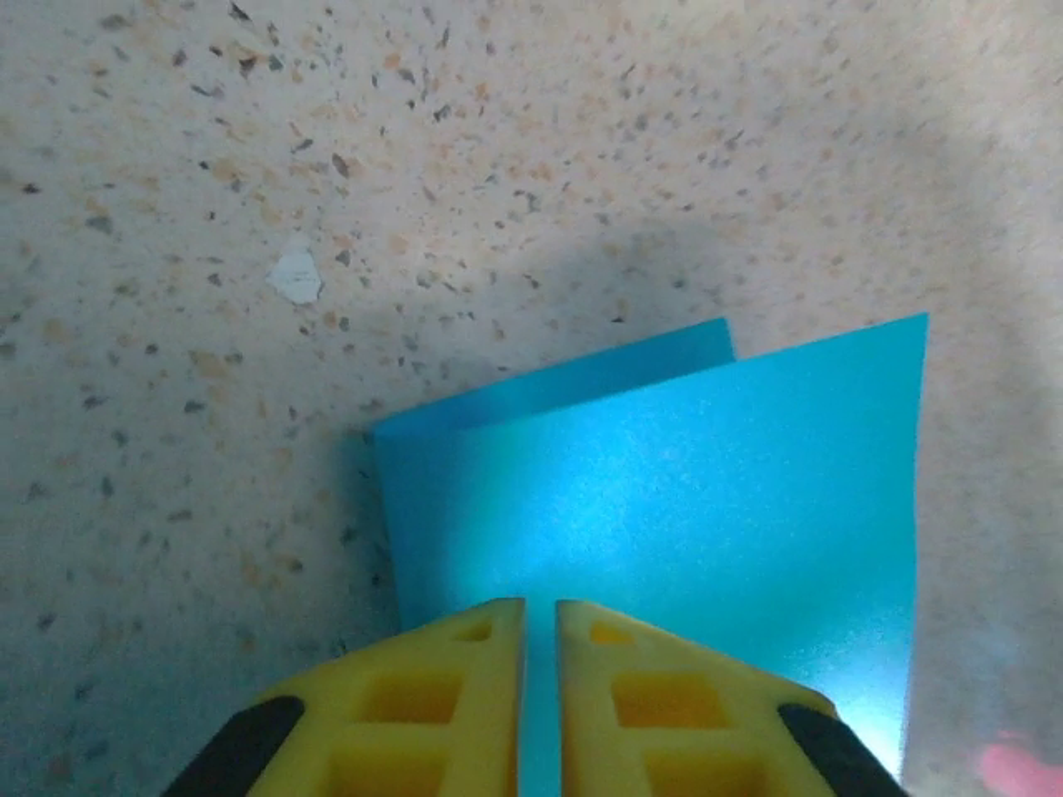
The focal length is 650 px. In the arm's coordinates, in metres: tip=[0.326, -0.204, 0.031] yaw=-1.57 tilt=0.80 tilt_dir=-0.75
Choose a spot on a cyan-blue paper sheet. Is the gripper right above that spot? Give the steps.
Cyan-blue paper sheet: at (670, 482)
Spot straight below the gripper: (526, 629)
Gap right in the picture ≈ 0.023 m
Gap up in the picture ≈ 0.022 m
Picture right, in the arm's axes = (cos(yaw), sin(yaw)) = (cos(-1.57), sin(-1.57)) = (0.001, -1.000)
Picture up, in the arm's axes = (-sin(yaw), cos(yaw)) = (1.000, 0.001)
Move = gap right * picture right + gap up * picture up = 0.023 * (0.001, -1.000) + 0.022 * (1.000, 0.001) = (0.022, -0.023) m
Target = tip + move = (0.326, -0.204) + (0.022, -0.023) = (0.348, -0.227) m
Length of the move = sqrt(0.022^2 + (-0.023)^2) = 0.032 m
Lined up (within 0.02 m)? 0.032 >= 0.02, so no
